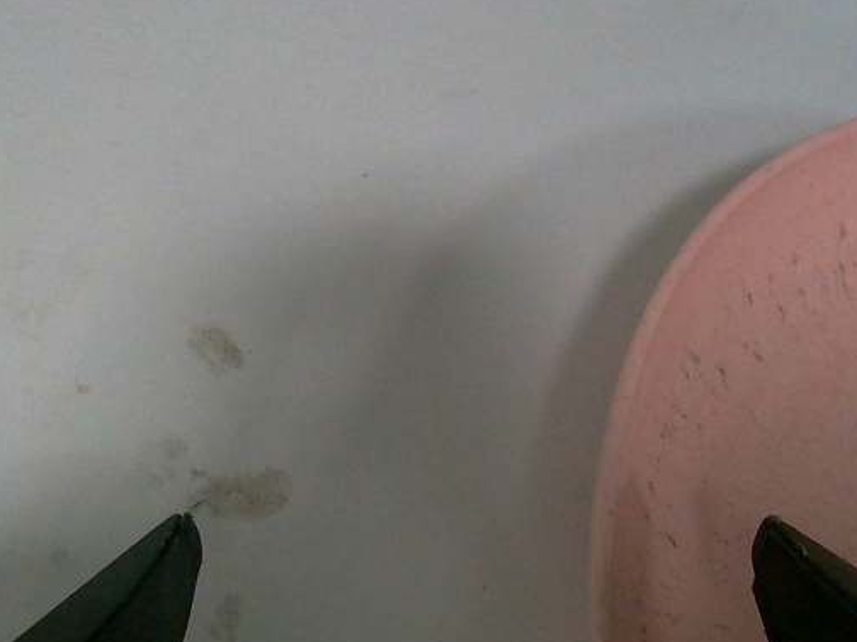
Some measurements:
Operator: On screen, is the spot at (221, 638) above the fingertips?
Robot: No.
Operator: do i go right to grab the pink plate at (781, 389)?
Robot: yes
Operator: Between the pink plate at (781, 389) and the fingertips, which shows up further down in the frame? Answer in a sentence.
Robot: In the frame, the fingertips appear further down.
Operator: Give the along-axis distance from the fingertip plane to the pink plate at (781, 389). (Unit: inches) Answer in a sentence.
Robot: The forward offset of the pink plate at (781, 389) from the gripper's fingertips along the gripper's pointing direction is 1.7 in.
